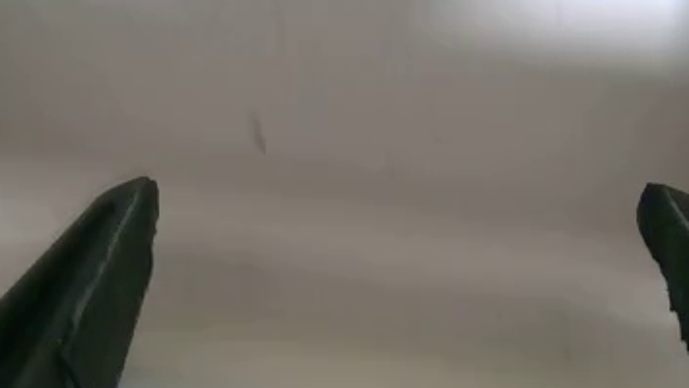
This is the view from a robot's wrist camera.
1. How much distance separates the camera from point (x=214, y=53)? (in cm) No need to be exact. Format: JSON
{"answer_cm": 30}
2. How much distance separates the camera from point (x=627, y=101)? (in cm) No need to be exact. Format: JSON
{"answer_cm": 30}
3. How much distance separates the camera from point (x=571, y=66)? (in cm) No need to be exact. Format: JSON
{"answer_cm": 30}
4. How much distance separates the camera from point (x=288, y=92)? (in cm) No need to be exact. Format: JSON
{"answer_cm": 30}
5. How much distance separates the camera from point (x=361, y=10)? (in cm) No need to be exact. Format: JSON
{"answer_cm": 29}
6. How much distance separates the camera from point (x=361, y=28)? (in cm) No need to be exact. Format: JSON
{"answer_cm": 30}
